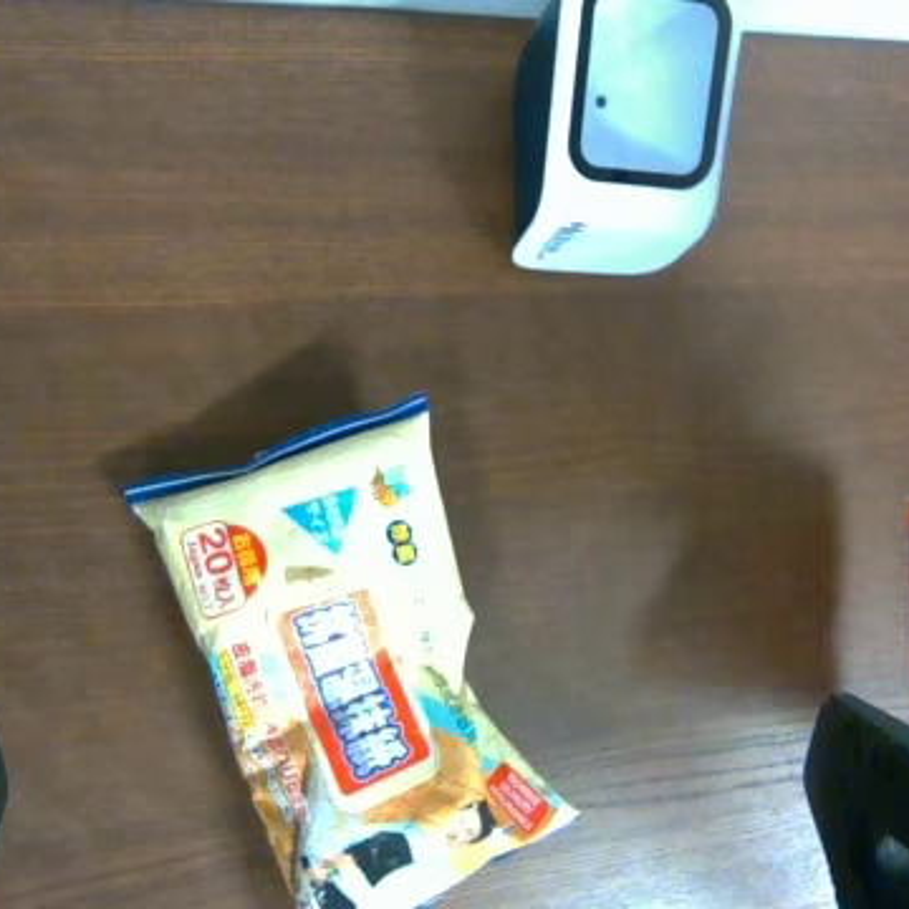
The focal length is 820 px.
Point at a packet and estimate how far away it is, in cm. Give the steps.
Pixel: (304, 544)
Opposite edges: (225, 713), (470, 625)
Size in pixels = √((470 − 225)² + (713 − 625)²) = 260 px
Real size ≈ 11.2 cm
Depth = focal length × real size / size in pixels = 820 × 11.2 / 260 = 35.3 cm
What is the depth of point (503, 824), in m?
0.346
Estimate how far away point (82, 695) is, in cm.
36.3
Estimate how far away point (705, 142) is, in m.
0.381
